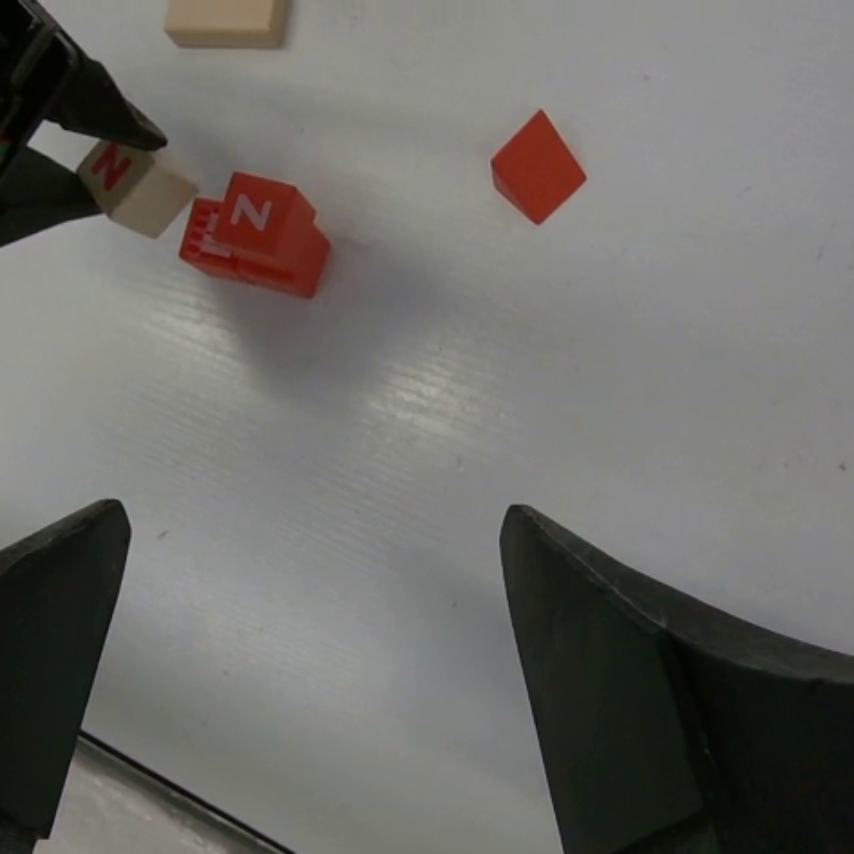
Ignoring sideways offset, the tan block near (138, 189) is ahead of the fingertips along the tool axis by 16.9 cm.
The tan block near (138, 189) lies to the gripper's left.
